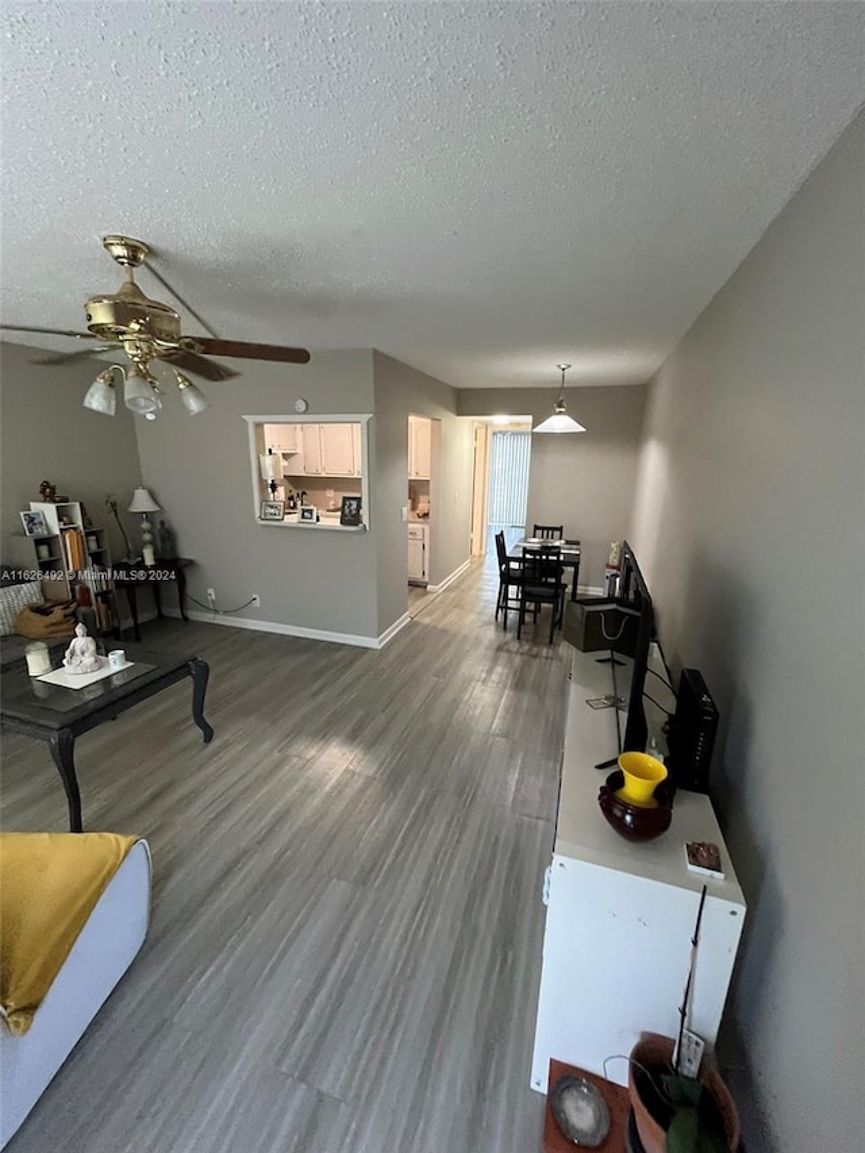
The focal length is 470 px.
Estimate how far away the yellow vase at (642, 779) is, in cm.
126.9
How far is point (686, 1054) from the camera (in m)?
1.112
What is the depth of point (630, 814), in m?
1.219
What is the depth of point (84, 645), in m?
2.575
